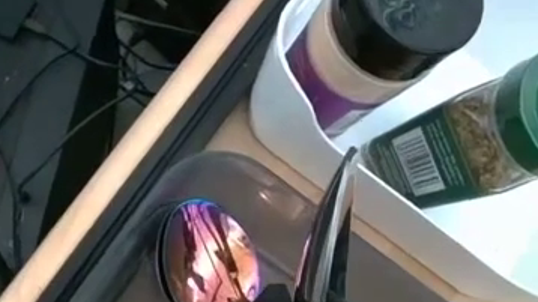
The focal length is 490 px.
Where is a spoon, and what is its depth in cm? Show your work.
Location: (212, 262)
Edges: (172, 299), (243, 230)
Size in pixels = sqrt((243 - 172)^2 + (299 - 230)^2) = 99 px
Real size: about 4.5 cm
Distance from the camera = focal length * real size / size in pixels = 490 * 4.5 / 99 = 22.3 cm
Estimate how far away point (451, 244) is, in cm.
21.4
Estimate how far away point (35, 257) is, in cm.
21.6
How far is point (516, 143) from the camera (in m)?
0.17
